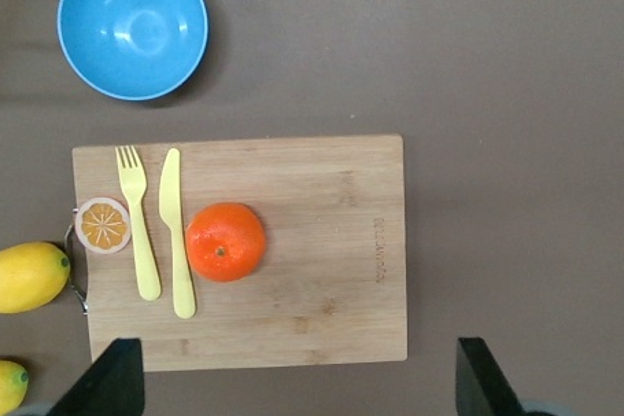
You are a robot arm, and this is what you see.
- Depth reading at the orange at (225,238)? Measure in inches. Leave out the unit.
= 18.9
- i need the depth for the yellow knife at (170,177)
Measure in inches. Leave out the unit.
= 20.9
- teleop here, will the bamboo cutting board at (322,301) fit between the pads at 18 inches open?
= Yes.
- Would a 1.2 inches slot accommodate the orange at (225,238) widthwise?
= No.
- depth from camera for the bamboo cutting board at (322,301)
Measure in inches. Leave out the unit.
= 21.6
